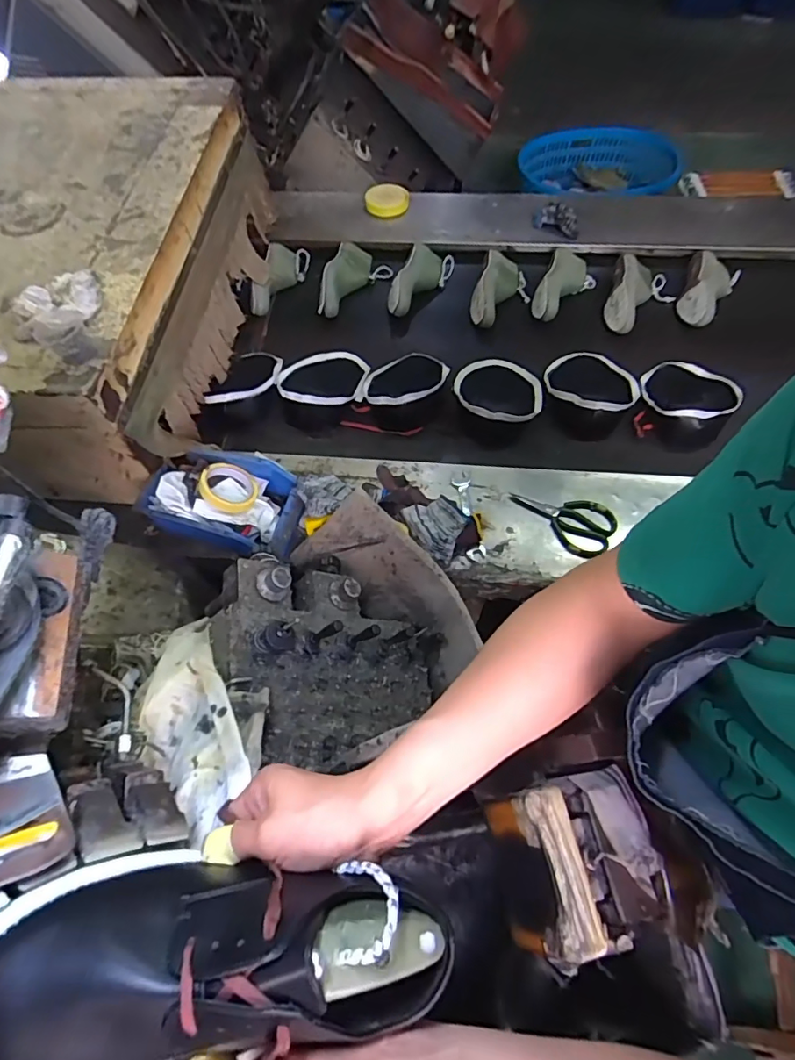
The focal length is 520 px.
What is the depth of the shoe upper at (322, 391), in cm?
110.5
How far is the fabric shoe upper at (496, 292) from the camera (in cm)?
123.5
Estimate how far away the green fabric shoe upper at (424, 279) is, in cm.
125.4
